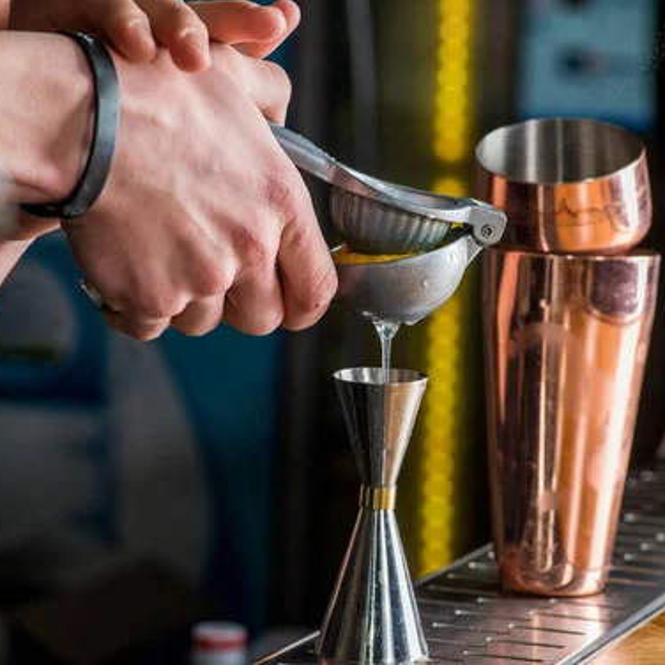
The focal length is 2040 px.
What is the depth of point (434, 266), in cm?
94.4
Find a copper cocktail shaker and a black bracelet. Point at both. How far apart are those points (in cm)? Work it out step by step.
Copper cocktail shaker: at (565, 343), depth ≈ 100.3 cm
Black bracelet: at (99, 135), depth ≈ 92.2 cm
Gap across the image ≈ 23.8 cm
Depth gap = 100.3 − 92.2 = 8.1 cm
Straight-line distance = √(gap across the image² + depth gap²) = √(23.8² + 8.1²) = 25.1 cm
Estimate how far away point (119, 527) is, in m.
1.799
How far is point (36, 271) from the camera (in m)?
1.713
